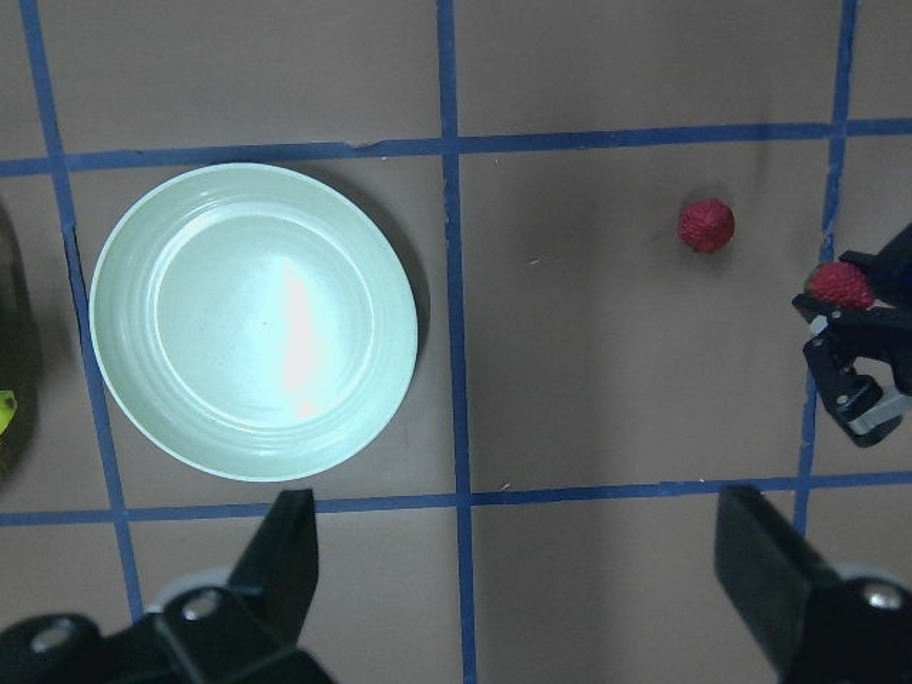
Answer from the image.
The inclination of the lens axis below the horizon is 75°.
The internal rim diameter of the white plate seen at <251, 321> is 19.0 cm.
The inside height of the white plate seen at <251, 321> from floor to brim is 1.8 cm.
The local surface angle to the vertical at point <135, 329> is 68°.
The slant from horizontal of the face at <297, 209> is 20°.
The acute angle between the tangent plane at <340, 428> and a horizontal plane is 22°.
